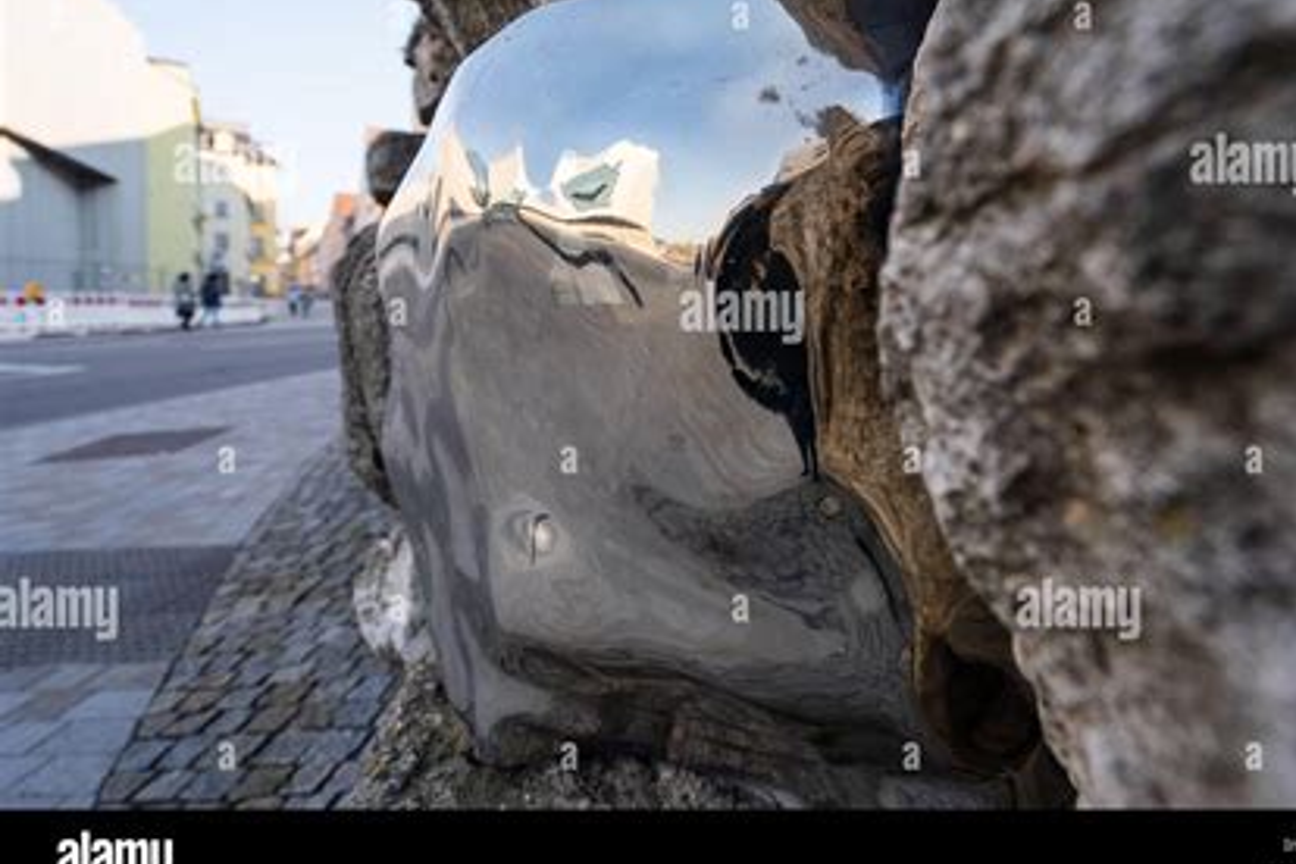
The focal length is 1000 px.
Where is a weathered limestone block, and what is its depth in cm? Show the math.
Position in the image: (361, 358)
Edges: (358, 233), (383, 499)
Apparent span = sqrt((383 - 358)^2 + (499 - 233)^2) = 267 px
Physical span: about 31.3 cm
Depth = focal length * physical span / apparent span = 1000 * 31.3 / 267 = 117.2 cm
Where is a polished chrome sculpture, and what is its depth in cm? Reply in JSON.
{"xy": [643, 374], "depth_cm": 63.6}
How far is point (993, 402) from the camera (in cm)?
40.4
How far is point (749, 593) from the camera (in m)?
0.64
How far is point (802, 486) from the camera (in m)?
0.62
